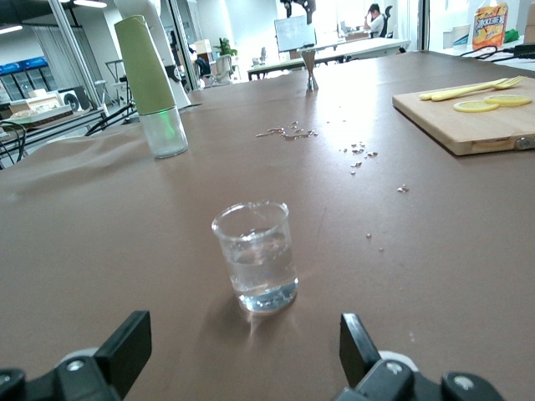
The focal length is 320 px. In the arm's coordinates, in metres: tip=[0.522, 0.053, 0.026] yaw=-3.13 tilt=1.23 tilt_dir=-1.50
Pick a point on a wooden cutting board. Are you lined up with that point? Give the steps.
Wooden cutting board: at (491, 131)
Going straight down, the gripper lands at: (261, 361)
Error right in the image ≈ 0.278 m
Error up in the image ≈ 0.254 m
Image right, in the arm's axes = (cos(yaw), sin(yaw)) = (cos(-3.13), sin(-3.13)) = (-1.000, -0.012)
Image up, in the arm's axes = (-sin(yaw), cos(yaw)) = (0.012, -1.000)
Move = error right × image right + error up × image up = 0.278 × (-1.000, -0.012) + 0.254 × (0.012, -1.000) = (-0.275, -0.257) m
Target = tip + move = (0.522, 0.053) + (-0.275, -0.257) = (0.247, -0.204) m
Distance to move = √((-0.275)² + (-0.257)²) = 0.376 m
Lined up (within 0.02 m)? 0.376 ≥ 0.02, so no
